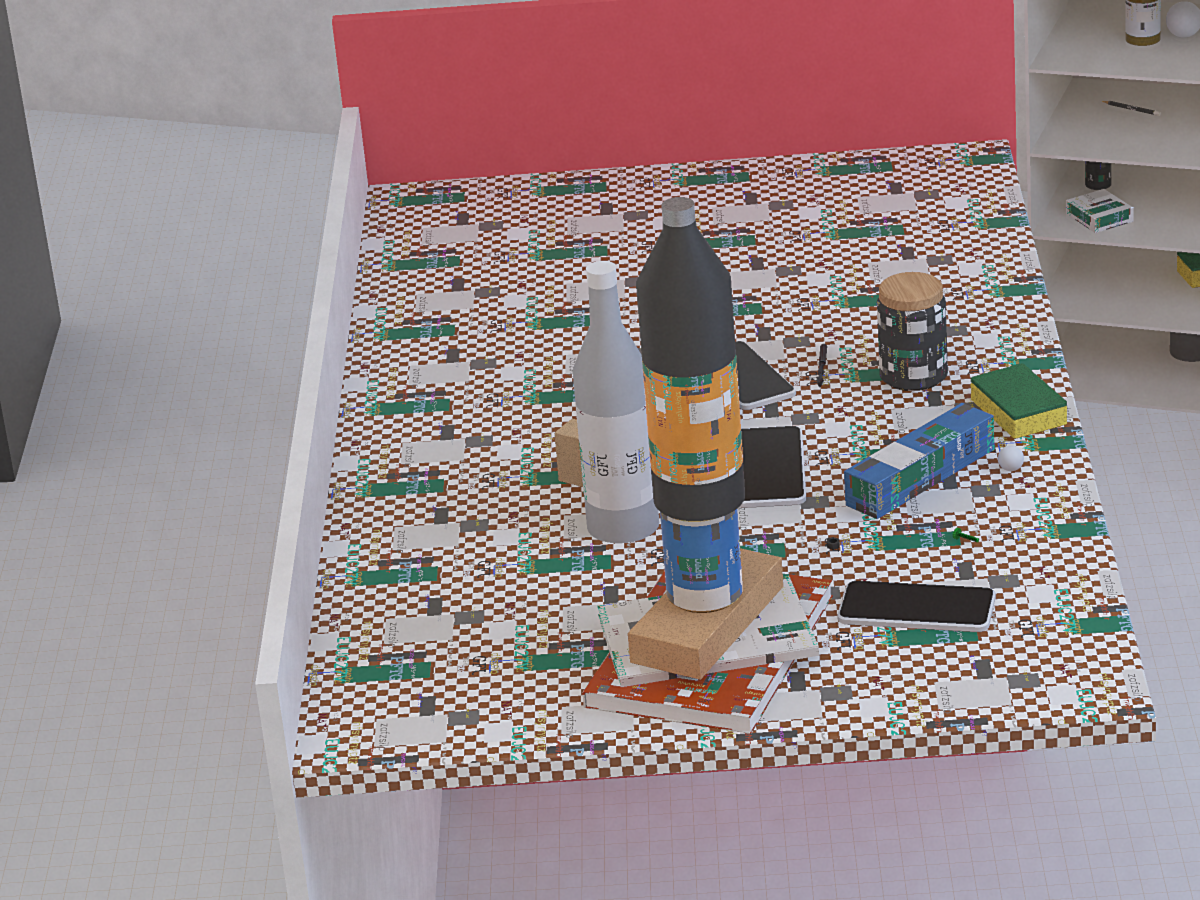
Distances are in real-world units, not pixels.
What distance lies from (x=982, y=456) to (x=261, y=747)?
5.377 feet

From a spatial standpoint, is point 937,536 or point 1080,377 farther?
point 1080,377

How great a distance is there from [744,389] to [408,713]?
680mm

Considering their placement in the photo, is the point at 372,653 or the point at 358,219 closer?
the point at 372,653

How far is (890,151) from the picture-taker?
4.312 metres

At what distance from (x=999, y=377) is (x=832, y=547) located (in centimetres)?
35.1

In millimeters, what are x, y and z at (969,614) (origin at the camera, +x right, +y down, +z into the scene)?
(363, 162, 3356)

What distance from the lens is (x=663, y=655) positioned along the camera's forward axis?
3262mm

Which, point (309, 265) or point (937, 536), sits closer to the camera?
point (937, 536)

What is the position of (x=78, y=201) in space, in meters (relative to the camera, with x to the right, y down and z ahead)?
(-1.009, -0.481, 6.611)

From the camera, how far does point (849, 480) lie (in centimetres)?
354.8

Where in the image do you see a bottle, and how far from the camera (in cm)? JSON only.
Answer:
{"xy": [612, 420], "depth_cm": 346.7}

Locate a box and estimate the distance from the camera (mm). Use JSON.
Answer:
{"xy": [704, 633], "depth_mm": 3259}

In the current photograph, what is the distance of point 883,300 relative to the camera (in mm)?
3733

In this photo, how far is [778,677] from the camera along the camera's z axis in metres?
3.286

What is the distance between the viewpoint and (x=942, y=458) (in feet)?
11.764

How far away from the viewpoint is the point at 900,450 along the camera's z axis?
11.729 ft

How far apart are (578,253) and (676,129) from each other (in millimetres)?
273

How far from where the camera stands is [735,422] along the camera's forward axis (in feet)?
10.500
